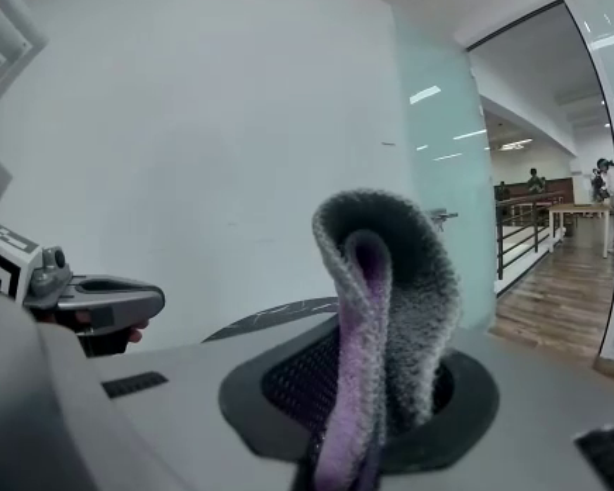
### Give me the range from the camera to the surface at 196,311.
81.1cm

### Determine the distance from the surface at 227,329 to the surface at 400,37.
188.0cm

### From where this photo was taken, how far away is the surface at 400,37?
90.8cm

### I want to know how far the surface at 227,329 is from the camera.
74.7cm

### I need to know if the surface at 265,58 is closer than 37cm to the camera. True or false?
false

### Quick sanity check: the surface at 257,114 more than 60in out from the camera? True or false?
false

